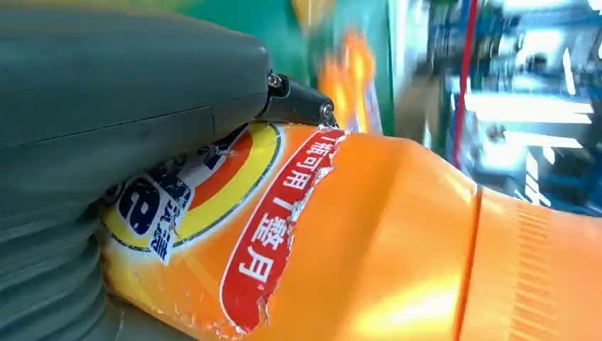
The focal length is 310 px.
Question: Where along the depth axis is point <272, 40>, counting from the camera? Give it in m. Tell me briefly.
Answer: Roughly 0.395 metres from the viewpoint.

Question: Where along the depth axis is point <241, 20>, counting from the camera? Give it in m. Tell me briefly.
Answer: Roughly 0.347 metres from the viewpoint.

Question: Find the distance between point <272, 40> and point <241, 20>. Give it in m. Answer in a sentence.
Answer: It comes to 0.057 metres.

